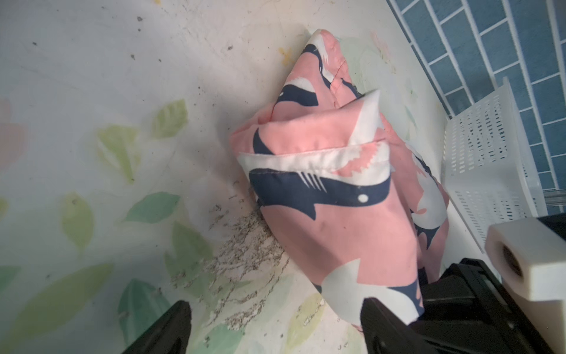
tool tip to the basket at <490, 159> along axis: 25 cm
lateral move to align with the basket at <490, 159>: Right: 36 cm
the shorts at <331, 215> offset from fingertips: Right: 3 cm; up: 3 cm; forward: 3 cm
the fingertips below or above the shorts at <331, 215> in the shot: Below
